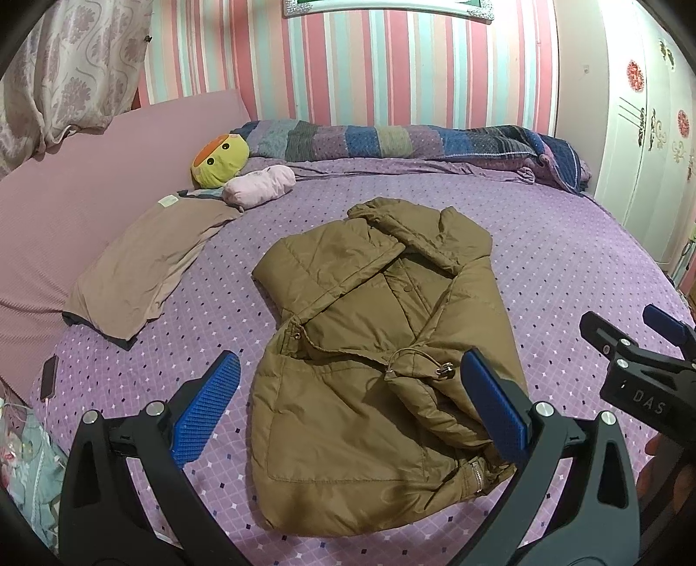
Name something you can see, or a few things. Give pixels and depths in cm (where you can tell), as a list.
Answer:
- yellow plush (220, 159): 107.1 cm
- phone (49, 377)
- striped quilt (413, 144): 117.4 cm
- brown pillow (144, 266): 61.1 cm
- brown padded jacket (348, 370): 36.6 cm

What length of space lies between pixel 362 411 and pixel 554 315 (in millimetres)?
481

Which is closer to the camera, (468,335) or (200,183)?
(468,335)

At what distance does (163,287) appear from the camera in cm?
59.9

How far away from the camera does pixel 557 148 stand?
1.093 metres

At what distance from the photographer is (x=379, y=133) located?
1.203 meters

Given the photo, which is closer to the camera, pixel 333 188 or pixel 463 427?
pixel 463 427

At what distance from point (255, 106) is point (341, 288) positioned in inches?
67.11

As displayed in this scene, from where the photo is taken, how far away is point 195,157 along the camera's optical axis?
1073 millimetres

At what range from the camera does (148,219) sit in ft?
2.546

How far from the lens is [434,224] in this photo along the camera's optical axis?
0.672m

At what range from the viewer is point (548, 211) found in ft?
2.909

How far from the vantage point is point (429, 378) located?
28.8 centimetres

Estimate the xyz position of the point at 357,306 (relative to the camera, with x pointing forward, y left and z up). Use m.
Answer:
(0.490, -0.017, -0.050)

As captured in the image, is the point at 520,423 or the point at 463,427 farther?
the point at 463,427

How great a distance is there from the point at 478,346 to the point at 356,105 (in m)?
1.685

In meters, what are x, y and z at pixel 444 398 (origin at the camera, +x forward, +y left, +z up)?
(0.280, -0.113, -0.139)

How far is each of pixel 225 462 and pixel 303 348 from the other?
22.3 cm
